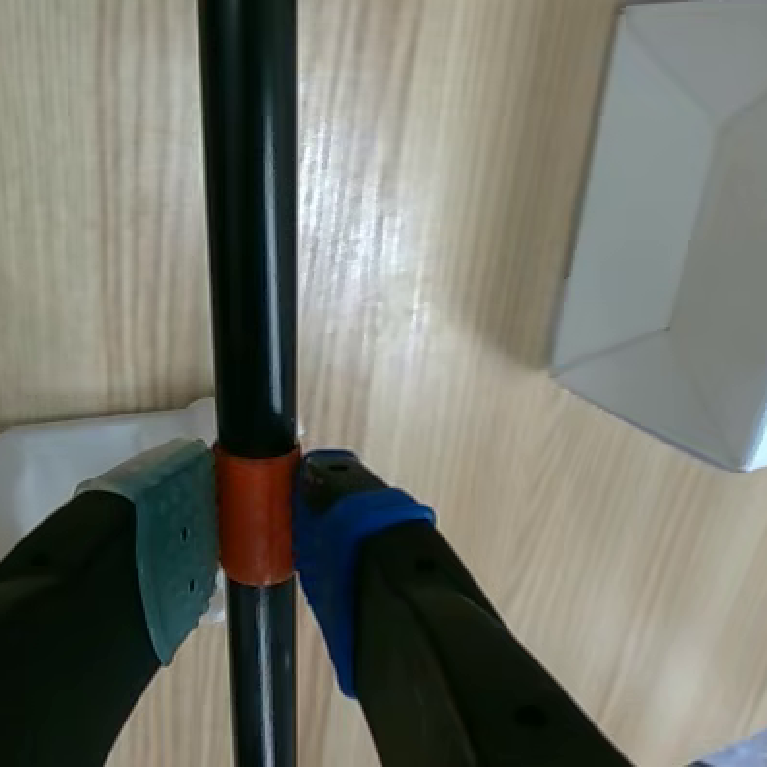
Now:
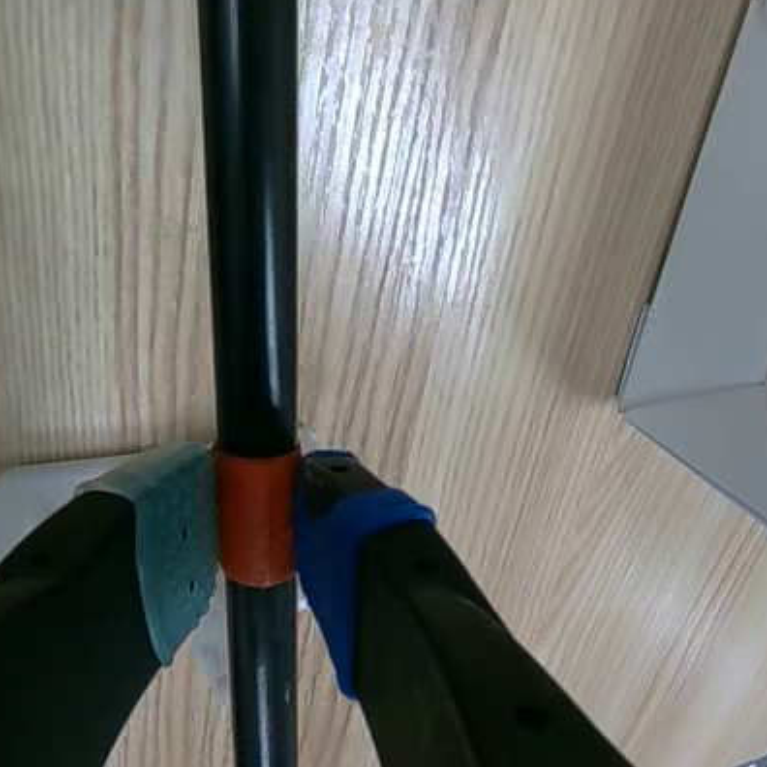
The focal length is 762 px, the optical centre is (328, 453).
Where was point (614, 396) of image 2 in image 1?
[548, 364]
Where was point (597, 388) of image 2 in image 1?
[531, 357]
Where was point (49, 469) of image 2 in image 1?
[45, 428]
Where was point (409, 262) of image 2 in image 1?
[355, 238]
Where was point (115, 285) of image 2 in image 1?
[101, 256]
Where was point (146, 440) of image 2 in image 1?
[131, 402]
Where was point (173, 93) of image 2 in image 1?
[148, 87]
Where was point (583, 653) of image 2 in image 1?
[547, 628]
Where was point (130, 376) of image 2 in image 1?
[116, 342]
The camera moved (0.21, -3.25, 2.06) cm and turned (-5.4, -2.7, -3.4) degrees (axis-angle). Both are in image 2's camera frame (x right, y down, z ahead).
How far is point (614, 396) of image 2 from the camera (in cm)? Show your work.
Same point in image 1: (548, 364)
Lens distortion: small
With the camera's turn undone = (548, 364) rotated by (5.4, 2.7, 3.4) degrees = (598, 303)
Disparity in y = 303 - 396 = -93 px
Pixels from centre = 303 - 453 = -150 px
Depth = (focal length * move down - pixels from centre * move ahead) / disparity = (762 * (-3.25) - (-150) * 2.06) / (-93) = (-2476.5 - (-309)) / (-93) = -2167.5 / (-93) = 23.3 cm
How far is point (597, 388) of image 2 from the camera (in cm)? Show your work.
Same point in image 1: (531, 357)
Lens distortion: small
With the camera's turn undone = (531, 357) rotated by (5.4, 2.7, 3.4) degrees = (581, 295)
Disparity in y = 295 - 388 = -93 px
Pixels from centre = 295 - 453 = -158 px
Depth = (focal length * move down - pixels from centre * move ahead) / disparity = (762 * (-3.25) - (-158) * 2.06) / (-93) = (-2476.5 - (-325.48)) / (-93) = -2151.02 / (-93) = 23.1 cm
